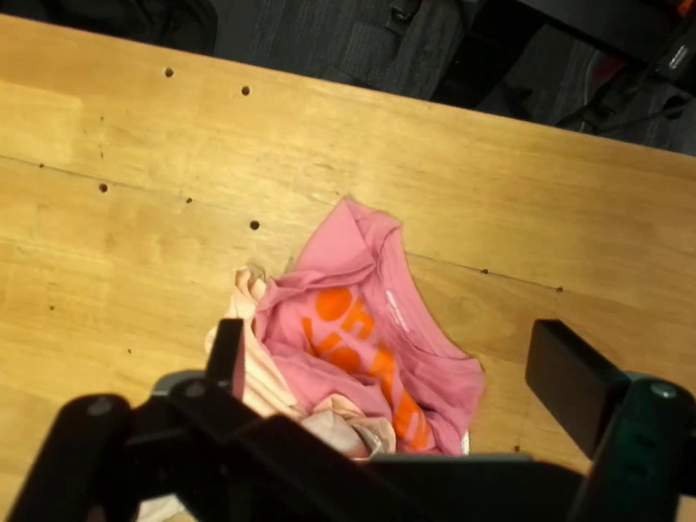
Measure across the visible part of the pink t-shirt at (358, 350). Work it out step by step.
Actual span ≈ 14.7 cm
Opposite edges: (291, 388), (428, 312)
Apparent span = √((428 - 291)² + (388 - 312)²) = 157 px
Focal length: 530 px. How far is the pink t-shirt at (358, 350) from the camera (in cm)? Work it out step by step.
Depth = focal length · actual span / apparent span = 530 · 14.7 / 157 = 49.6 cm
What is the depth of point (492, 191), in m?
0.49
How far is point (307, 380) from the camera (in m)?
0.46
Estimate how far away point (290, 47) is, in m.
1.42
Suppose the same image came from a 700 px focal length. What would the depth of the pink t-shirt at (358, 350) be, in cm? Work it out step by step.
Depth = focal length · actual span / apparent span = 700 · 14.7 / 157 = 65.5 cm
